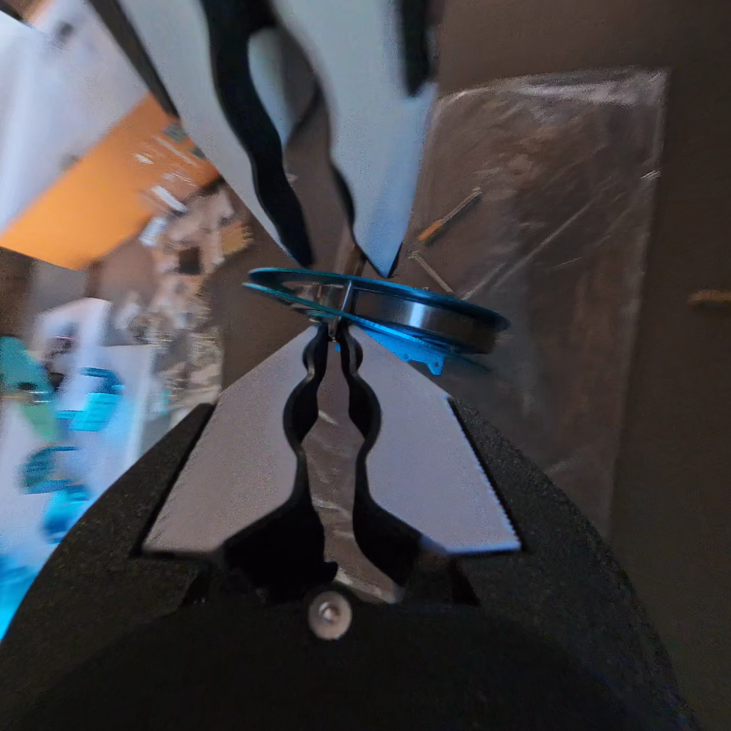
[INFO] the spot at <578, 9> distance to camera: 0.230 m
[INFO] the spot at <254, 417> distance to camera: 0.088 m
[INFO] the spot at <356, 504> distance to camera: 0.077 m
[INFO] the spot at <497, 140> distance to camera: 0.238 m
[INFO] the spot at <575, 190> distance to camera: 0.214 m
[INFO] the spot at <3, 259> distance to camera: 1.962 m
